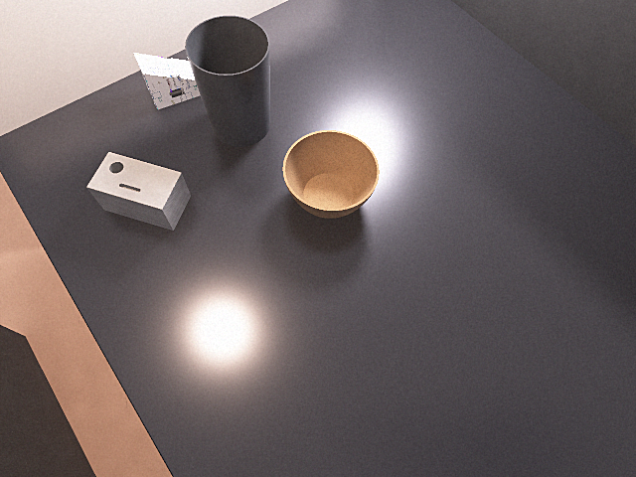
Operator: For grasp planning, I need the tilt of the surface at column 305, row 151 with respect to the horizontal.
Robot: 72 degrees
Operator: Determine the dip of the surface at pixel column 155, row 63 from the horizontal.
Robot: 30 degrees
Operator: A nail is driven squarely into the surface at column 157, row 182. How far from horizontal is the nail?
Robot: 90 degrees
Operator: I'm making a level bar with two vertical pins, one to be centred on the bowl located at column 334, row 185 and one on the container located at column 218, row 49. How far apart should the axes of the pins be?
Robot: 23.8 centimeters
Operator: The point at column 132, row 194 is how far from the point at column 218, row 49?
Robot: 30.3 centimeters
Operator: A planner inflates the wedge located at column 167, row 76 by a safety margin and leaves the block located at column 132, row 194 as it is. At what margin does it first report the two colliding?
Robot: 16.5 centimeters
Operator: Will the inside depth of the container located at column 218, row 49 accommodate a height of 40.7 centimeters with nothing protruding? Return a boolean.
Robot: false
